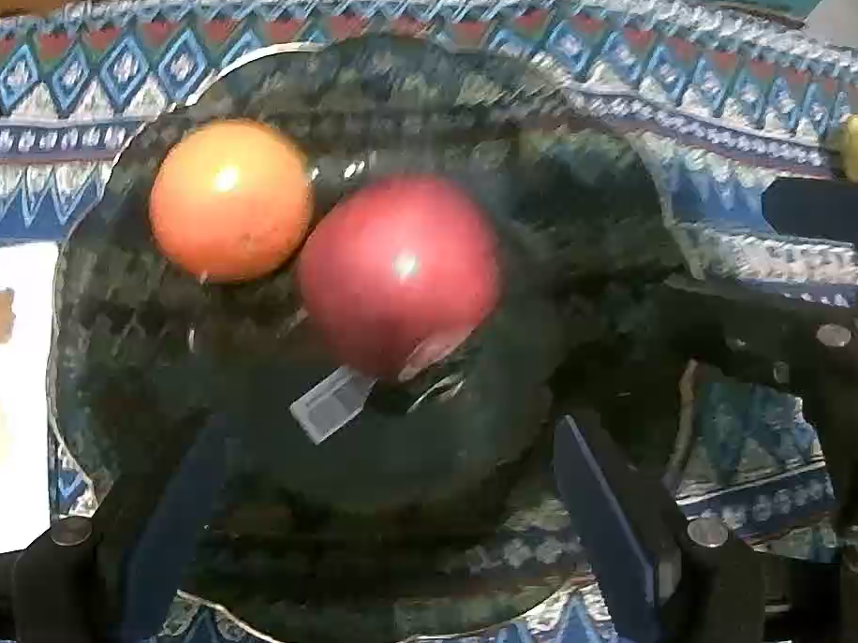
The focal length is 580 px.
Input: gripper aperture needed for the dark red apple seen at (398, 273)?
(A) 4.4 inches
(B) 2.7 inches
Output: B
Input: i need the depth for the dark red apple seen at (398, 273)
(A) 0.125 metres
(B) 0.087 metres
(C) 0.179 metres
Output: C
